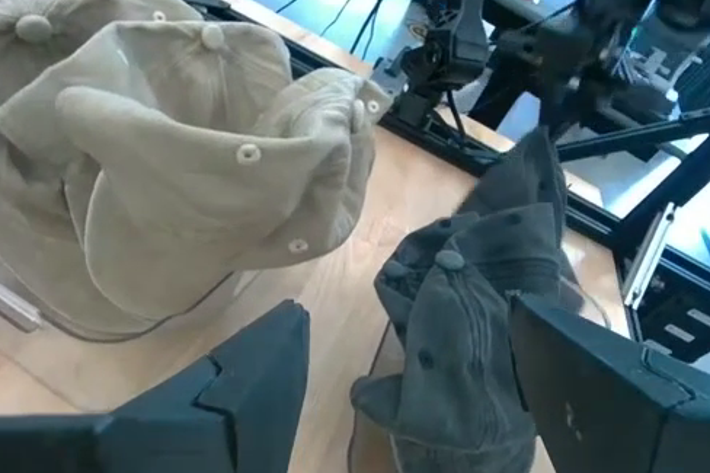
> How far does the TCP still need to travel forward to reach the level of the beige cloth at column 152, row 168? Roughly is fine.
Something like 0.08 m.
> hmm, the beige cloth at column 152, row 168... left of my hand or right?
The answer is left.
